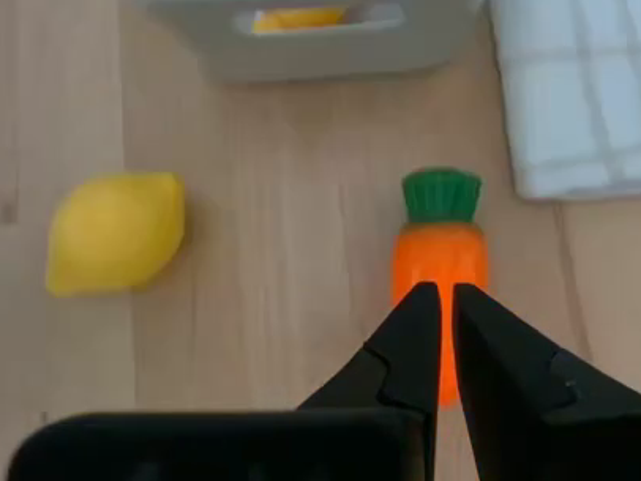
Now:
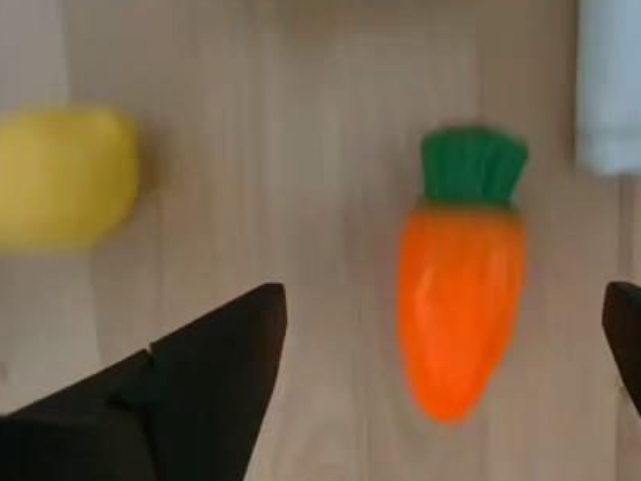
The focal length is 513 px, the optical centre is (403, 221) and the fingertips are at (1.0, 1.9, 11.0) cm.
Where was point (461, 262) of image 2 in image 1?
[440, 261]
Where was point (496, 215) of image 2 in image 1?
[463, 226]
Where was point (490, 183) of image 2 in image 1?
[456, 205]
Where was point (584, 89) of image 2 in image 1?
[515, 140]
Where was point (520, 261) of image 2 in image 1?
[483, 262]
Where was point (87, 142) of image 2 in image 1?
[152, 195]
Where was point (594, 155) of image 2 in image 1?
[529, 184]
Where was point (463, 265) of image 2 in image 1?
[442, 263]
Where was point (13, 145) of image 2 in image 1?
[95, 199]
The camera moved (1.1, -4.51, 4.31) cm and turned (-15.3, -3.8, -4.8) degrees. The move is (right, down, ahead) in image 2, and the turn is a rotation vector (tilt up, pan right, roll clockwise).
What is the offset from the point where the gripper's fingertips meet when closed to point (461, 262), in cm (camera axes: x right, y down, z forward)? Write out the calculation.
Same point in image 1: (440, 261)
Lens distortion: small
Without the rotation = (440, 261) rotated by (15.3, 3.8, 4.8) degrees = (478, 127)
Parallax in y = 127 - 262 = -135 px
Pixels from centre = 127 - 221 = -94 px
Depth = (focal length * move down - pixels from centre * move ahead) / parallax = (513 * (-4.51) - (-94) * 4.31) / (-135) = (-2313.63 - (-405.14)) / (-135) = -1908.49 / (-135) = 14.1 cm
Right of the camera = (x - centre x) * depth / focal length = (461 - 403) * 14.1 / 513 = 1.6 cm
Down from the camera = (y - centre y) * depth / focal length = (262 - 221) * 14.1 / 513 = 1.1 cm
From the fingertips = (right, down, depth) - fingertips = (1.6, 1.1, 14.1) - (1.0, 1.9, 11.0) = (0.6, -0.8, 3.1) cm
Is that point where the fingertips would close? no
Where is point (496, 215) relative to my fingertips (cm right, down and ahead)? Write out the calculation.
Same point in image 1: (463, 226)
Lens distortion: small
Without the rotation = (463, 226) rotated by (15.3, 3.8, 4.8) degrees = (506, 92)
Parallax in y = 92 - 215 = -123 px
Pixels from centre = 92 - 221 = -129 px
Depth = (focal length * move down - pixels from centre * move ahead) / parallax = (513 * (-4.51) - (-129) * 4.31) / (-123) = (-2313.63 - (-555.99)) / (-123) = -1757.64 / (-123) = 14.3 cm
Right of the camera = (x - centre x) * depth / focal length = (496 - 403) * 14.3 / 513 = 2.6 cm
Down from the camera = (y - centre y) * depth / focal length = (215 - 221) * 14.3 / 513 = -0.2 cm
From the fingertips = (right, down, depth) - fingertips = (2.6, -0.2, 14.3) - (1.0, 1.9, 11.0) = (1.6, -2.1, 3.3) cm
Is that point where the fingertips would close? no
